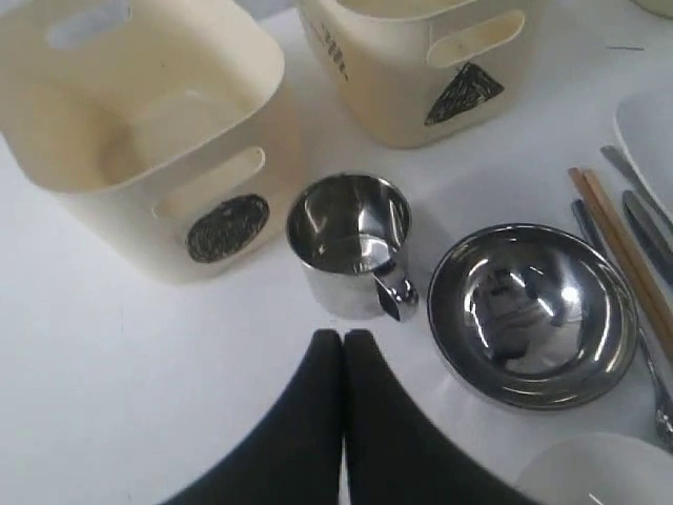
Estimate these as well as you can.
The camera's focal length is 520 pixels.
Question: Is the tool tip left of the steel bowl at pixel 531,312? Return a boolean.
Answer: True

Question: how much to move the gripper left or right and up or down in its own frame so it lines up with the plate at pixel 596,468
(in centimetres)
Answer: 13.9 centimetres right / 14.8 centimetres down.

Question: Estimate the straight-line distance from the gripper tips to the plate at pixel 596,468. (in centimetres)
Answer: 23.5 centimetres.

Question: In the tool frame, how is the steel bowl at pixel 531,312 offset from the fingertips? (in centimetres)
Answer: 12.1 centimetres right / 9.1 centimetres down / 18.4 centimetres forward.

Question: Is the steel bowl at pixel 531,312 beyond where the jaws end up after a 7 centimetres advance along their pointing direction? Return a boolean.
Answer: True

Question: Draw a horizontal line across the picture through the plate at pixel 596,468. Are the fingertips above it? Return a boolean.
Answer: True.

